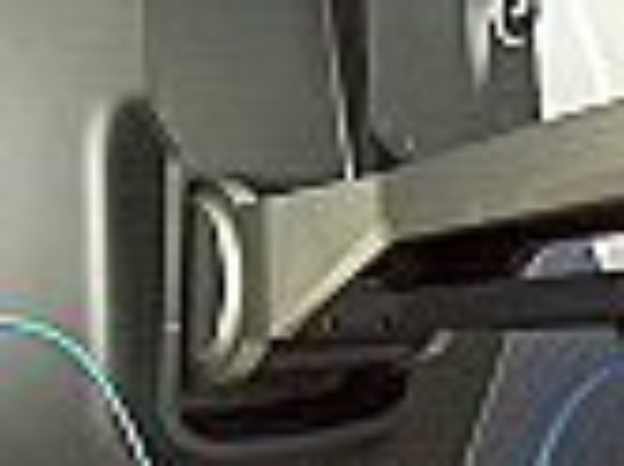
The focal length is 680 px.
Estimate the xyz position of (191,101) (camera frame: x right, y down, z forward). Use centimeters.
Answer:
(-8.8, -9.5, 49.5)

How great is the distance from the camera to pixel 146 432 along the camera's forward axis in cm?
39.6

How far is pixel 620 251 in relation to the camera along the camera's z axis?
114.3 cm

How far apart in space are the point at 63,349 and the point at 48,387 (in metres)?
0.023

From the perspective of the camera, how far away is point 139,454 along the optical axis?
39.6 centimetres

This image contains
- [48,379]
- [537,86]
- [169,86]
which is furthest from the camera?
[537,86]

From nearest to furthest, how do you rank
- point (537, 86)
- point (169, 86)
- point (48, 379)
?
point (48, 379) < point (169, 86) < point (537, 86)

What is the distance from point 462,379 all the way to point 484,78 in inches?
10.96

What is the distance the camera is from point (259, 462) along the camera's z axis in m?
0.450

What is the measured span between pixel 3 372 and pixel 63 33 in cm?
20.6

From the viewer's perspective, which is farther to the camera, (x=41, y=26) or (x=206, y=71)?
(x=206, y=71)

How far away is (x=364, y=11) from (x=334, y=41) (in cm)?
3.5

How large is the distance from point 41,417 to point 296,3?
38.6 cm

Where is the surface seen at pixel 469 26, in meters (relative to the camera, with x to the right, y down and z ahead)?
(0.142, -0.187, 0.642)

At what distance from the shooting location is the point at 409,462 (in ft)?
1.763

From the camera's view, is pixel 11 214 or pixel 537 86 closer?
pixel 11 214

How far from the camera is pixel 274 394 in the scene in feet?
1.650

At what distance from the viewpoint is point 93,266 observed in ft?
1.294

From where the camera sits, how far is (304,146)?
0.546m

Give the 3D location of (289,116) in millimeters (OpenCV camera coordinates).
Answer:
(-19, -91, 543)

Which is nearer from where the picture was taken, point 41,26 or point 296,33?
point 41,26

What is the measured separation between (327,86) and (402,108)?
6.5cm

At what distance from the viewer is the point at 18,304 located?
1.203ft
